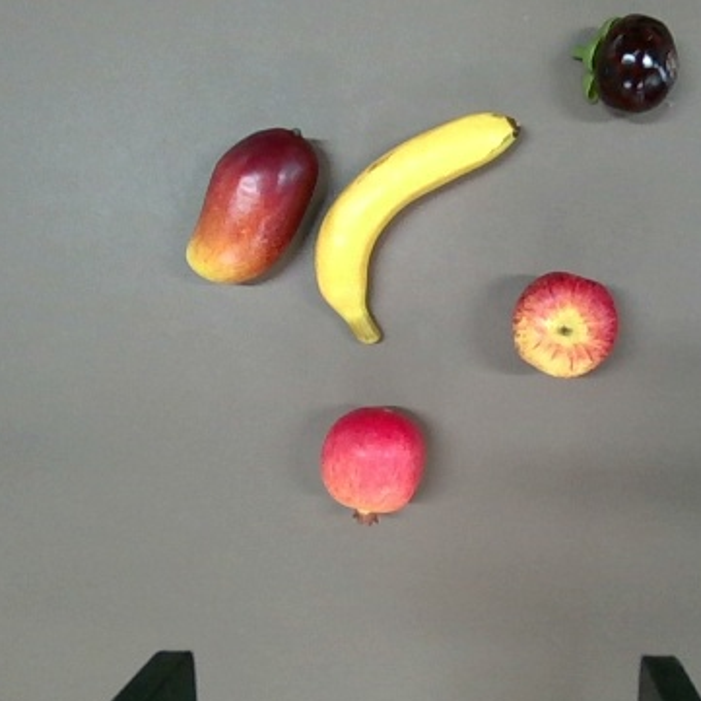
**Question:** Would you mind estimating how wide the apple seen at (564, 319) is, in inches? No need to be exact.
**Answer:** approximately 3 in

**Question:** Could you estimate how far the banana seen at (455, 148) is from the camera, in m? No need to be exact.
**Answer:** approximately 0.52 m

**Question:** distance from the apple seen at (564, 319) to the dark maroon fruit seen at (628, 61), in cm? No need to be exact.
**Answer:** approximately 17 cm

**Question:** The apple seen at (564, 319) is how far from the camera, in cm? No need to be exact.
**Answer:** approximately 51 cm

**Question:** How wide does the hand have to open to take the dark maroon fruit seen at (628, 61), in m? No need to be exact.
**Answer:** approximately 0.06 m

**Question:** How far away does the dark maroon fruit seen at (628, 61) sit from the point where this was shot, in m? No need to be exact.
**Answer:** approximately 0.49 m

